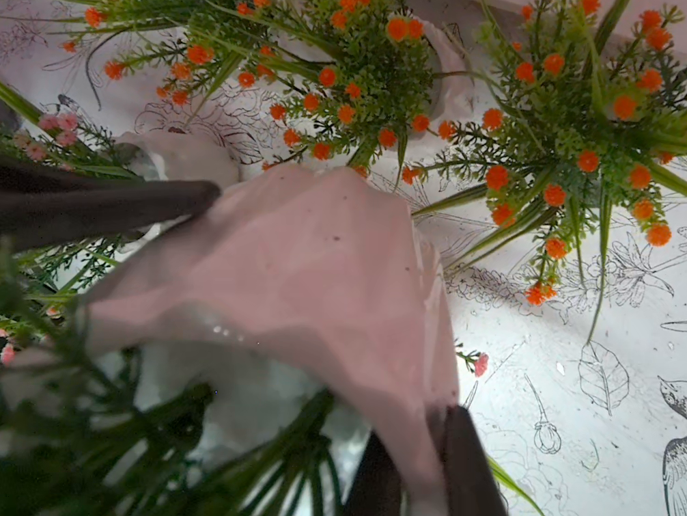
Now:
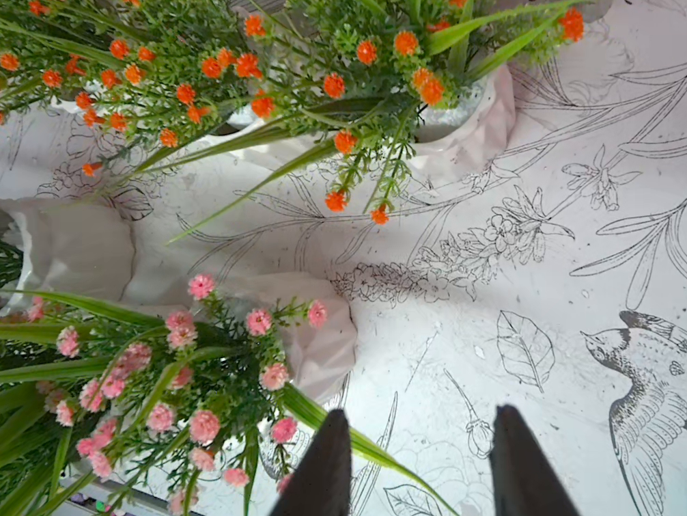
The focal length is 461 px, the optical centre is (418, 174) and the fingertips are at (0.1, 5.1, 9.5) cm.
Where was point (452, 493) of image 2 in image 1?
[512, 471]
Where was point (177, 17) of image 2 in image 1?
[377, 48]
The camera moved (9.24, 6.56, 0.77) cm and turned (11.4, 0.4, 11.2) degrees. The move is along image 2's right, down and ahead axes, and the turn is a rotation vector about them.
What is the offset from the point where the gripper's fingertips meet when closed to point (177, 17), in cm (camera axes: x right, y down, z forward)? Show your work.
In image 1: (377, 48)
Lens distortion: small
Without the rotation = (377, 48) rotated by (-11.4, -0.4, -11.2) degrees = (361, 152)
Disparity in x = 361 - 177 = 184 px
Pixels from centre = 361 - 418 = -57 px
Depth = (focal length * move right - pixels from centre * move ahead) / disparity = (461 * 9.24 - (-57) * 0.77) / 184 = (4259.64 - (-43.89)) / 184 = 4303.53 / 184 = 23.4 cm
Right of the camera: about -12.2 cm
Down from the camera: about -7.4 cm
From the fingertips = (right, down, depth) - fingertips = (-12.2, -7.4, 23.4) - (0.1, 5.1, 9.5) = (-12.3, -12.5, 13.9) cm
Between the fingers? no
